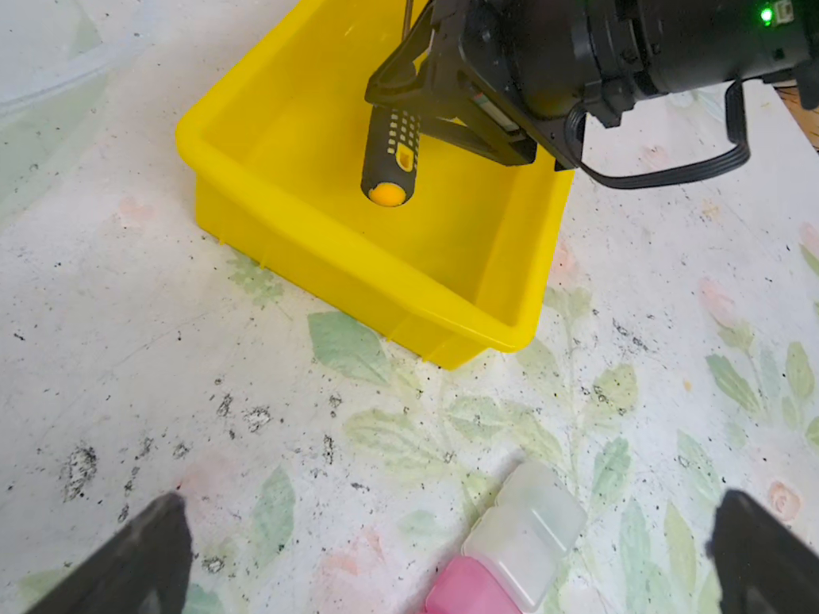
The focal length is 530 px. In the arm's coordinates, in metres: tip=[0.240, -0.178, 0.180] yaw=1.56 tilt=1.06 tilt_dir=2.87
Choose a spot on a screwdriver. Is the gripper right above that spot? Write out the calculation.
Screwdriver: at (391, 155)
Going straight down, the gripper lands at: (300, 549)
Gap right in the image ≈ 0.013 m
Gap up in the image ≈ 0.164 m
Image right, in the arm's axes = (cos(yaw), sin(yaw)) = (cos(1.56), sin(1.56)) = (0.011, 1.000)
Image up, in the arm's axes = (-sin(yaw), cos(yaw)) = (-1.000, 0.011)
Move = gap right × image right + gap up × image up = 0.013 × (0.011, 1.000) + 0.164 × (-1.000, 0.011) = (-0.164, 0.015) m
Target = tip + move = (0.240, -0.178) + (-0.164, 0.015) = (0.076, -0.163) m
Distance to move = √((-0.164)² + 0.015²) = 0.165 m
Lined up (within 0.02 m)? 0.165 ≥ 0.02, so no
